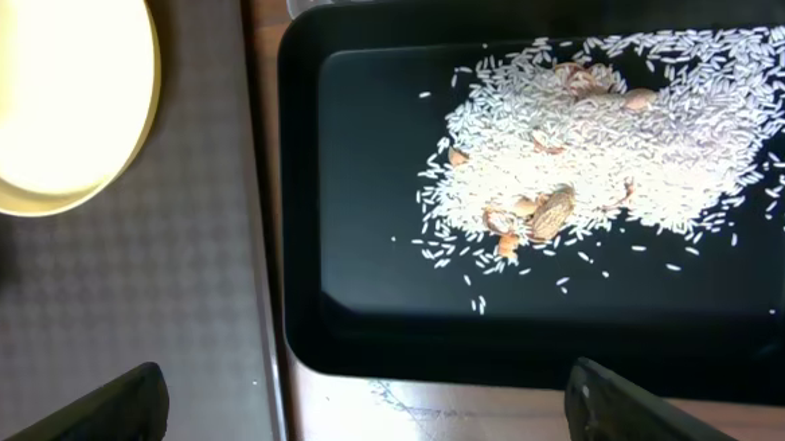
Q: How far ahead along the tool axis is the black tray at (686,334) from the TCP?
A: 12.1 cm or so.
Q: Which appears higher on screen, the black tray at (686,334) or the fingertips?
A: The black tray at (686,334) is higher in the picture.
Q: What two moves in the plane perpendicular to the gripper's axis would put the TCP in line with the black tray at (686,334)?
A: Move 17.7 cm to the right and 7.2 cm down.
